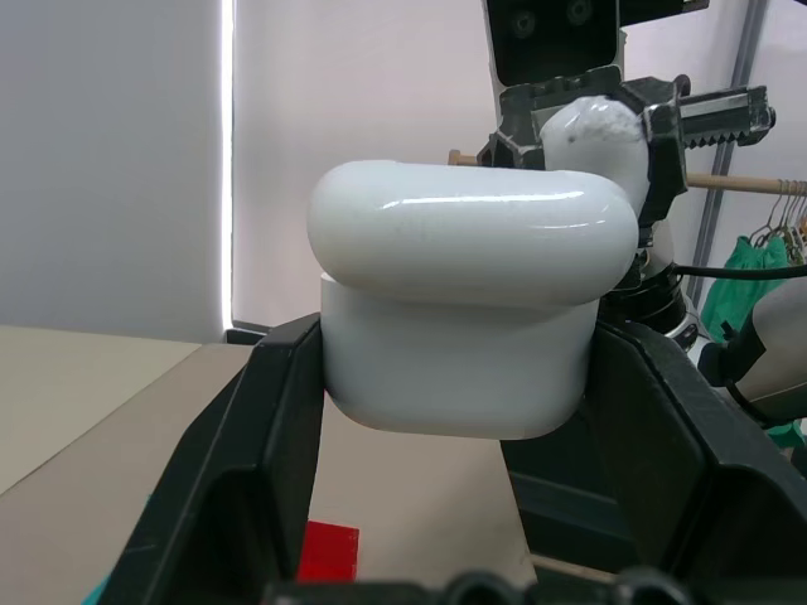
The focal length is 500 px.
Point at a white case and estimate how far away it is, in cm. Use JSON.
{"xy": [468, 295], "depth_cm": 7.7}
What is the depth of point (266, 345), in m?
0.082
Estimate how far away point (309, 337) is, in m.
0.088
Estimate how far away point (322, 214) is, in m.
0.075
